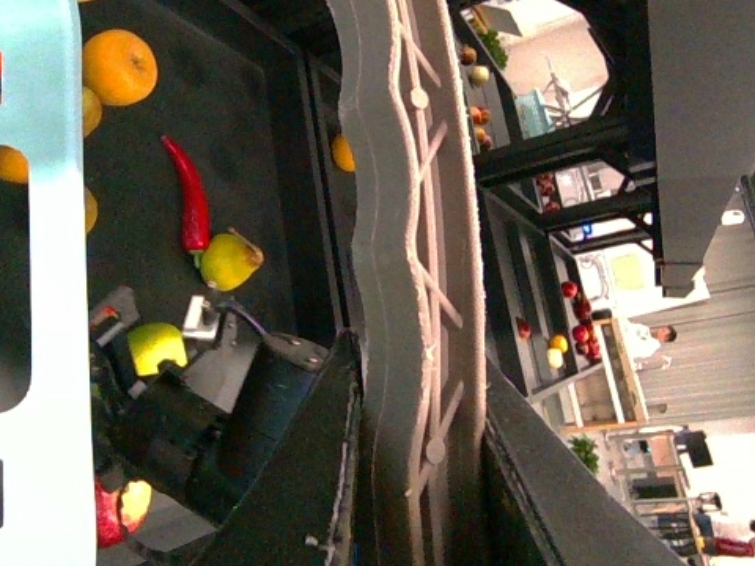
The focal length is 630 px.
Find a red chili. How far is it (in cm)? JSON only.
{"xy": [195, 236], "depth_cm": 74.3}
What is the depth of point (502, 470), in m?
0.07
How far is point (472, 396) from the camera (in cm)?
7.5
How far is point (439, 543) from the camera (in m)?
0.07
